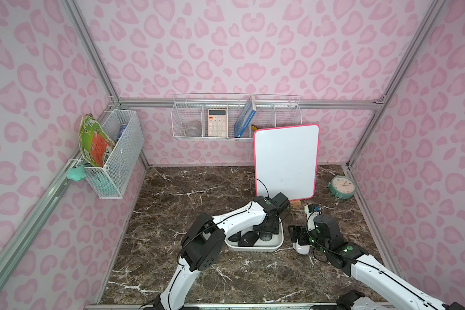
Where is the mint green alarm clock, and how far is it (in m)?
(341, 187), 1.090 m
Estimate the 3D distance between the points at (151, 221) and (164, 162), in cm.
40.0
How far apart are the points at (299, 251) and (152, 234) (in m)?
0.653
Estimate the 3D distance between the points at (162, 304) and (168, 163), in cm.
80.9
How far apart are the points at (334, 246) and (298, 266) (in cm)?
28.7
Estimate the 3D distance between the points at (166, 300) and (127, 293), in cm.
28.7
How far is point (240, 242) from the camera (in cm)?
90.8
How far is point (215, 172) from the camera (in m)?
1.210
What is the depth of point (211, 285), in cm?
82.4
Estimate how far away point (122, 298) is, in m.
0.798
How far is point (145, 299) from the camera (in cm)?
79.7
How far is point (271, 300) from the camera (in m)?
0.789
